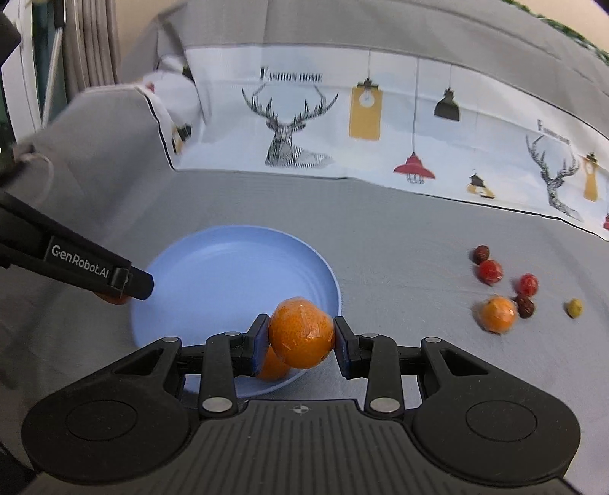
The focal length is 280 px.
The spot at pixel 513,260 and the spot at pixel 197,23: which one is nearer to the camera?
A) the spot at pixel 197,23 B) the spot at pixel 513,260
B
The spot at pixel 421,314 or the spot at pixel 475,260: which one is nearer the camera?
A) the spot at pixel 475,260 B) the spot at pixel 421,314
B
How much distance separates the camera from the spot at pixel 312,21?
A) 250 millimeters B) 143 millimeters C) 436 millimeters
C
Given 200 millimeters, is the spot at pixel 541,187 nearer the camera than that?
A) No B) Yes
A
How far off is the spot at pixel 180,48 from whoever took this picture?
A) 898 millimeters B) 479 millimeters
B
